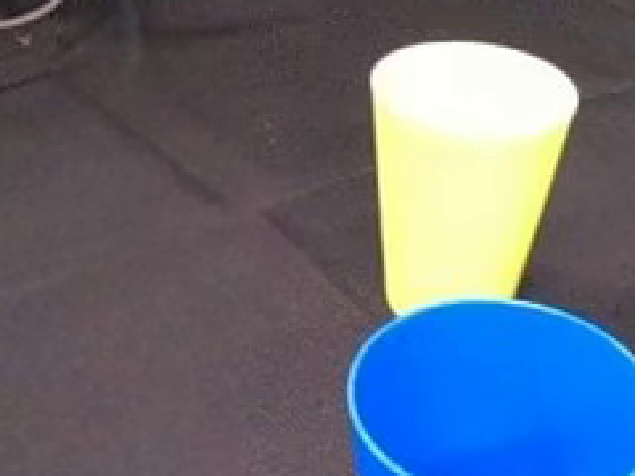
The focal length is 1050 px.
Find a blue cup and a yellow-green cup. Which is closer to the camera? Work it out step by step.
Blue cup: at (506, 421), depth ≈ 25.3 cm
Yellow-green cup: at (506, 107), depth ≈ 34.1 cm
Depths: 25.3 < 34.1
Answer: blue cup
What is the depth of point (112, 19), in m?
0.53
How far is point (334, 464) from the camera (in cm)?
30.4
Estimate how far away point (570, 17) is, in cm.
58.5
